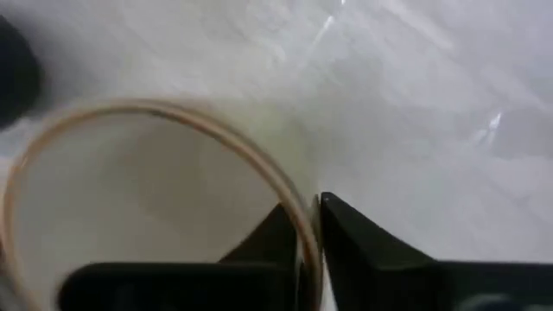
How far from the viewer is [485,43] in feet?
0.466

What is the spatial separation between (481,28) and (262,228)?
6.00 inches

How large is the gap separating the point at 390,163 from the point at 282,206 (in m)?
0.107

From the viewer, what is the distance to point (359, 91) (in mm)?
165

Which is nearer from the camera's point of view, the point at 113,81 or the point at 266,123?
the point at 266,123

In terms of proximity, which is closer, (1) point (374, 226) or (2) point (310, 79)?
(1) point (374, 226)

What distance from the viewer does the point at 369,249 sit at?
63 millimetres

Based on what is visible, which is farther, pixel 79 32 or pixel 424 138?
pixel 79 32

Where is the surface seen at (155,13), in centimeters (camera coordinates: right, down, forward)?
(-8.2, -9.7, 18.5)

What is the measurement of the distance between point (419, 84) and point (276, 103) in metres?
0.084

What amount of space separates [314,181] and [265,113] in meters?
0.056

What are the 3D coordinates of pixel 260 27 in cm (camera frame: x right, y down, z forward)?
(-1.0, -8.0, 17.0)

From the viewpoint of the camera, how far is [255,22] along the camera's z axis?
0.169 m

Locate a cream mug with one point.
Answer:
(130, 190)

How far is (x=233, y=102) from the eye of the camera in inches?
7.42

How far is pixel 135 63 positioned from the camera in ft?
0.657

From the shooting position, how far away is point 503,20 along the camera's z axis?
138 mm

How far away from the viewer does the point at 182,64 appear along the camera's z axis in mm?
190
